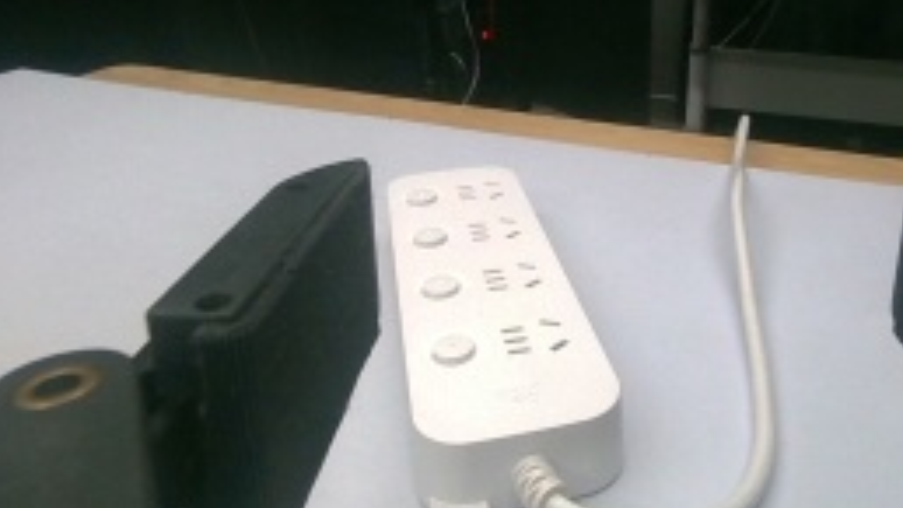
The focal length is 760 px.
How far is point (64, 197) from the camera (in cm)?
45.3
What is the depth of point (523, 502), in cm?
22.2
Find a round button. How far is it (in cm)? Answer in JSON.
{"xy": [453, 348], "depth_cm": 26.2}
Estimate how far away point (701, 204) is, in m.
0.440
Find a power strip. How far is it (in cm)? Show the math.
Position in the image: (512, 383)
Edge pixels: (407, 365), (599, 347)
Span in the image = √((599 - 407)² + (365 - 347)²) = 193 px
Real span ≈ 6.6 cm
Distance = focal length × real span / span in the image = 760 × 6.6 / 193 = 26.0 cm
